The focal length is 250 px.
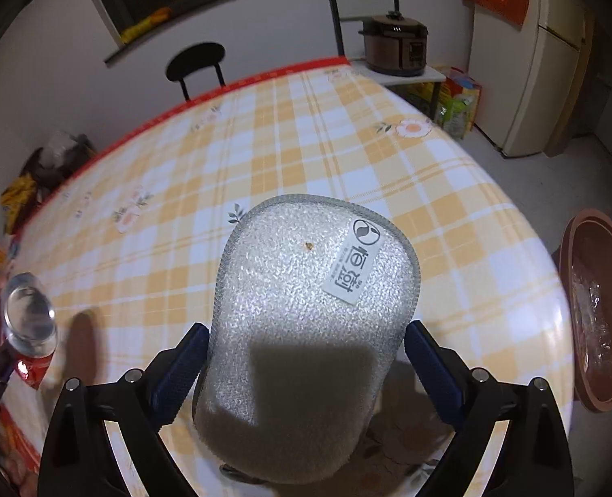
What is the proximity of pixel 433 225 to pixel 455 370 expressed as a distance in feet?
0.33

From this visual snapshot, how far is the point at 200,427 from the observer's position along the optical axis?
8.7 centimetres

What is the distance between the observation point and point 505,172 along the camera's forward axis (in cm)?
99.5

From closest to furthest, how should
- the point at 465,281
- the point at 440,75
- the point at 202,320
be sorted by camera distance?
1. the point at 465,281
2. the point at 202,320
3. the point at 440,75

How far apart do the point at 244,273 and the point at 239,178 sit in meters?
0.15

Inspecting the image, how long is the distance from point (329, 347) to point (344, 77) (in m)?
0.33

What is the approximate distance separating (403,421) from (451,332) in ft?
0.19

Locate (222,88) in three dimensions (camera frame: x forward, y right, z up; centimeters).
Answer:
(35.1, -14.4, 27.9)

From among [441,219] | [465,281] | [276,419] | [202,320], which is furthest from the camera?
[202,320]

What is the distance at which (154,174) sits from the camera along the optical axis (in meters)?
0.27

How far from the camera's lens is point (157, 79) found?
0.82 m

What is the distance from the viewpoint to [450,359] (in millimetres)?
73

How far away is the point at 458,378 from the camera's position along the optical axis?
64 mm

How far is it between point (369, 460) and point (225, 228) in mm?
196

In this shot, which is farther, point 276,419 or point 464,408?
point 276,419

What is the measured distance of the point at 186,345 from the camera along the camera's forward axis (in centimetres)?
8.8

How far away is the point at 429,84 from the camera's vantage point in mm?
924

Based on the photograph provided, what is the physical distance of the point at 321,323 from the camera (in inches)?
3.75

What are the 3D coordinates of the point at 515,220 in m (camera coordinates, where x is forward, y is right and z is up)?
(0.116, 0.132, 0.018)

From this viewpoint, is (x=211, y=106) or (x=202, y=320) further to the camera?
(x=211, y=106)

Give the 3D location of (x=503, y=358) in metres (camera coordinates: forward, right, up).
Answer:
(0.092, 0.105, -0.058)

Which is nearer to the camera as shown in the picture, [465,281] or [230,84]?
[465,281]

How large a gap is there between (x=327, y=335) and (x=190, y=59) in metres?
0.98
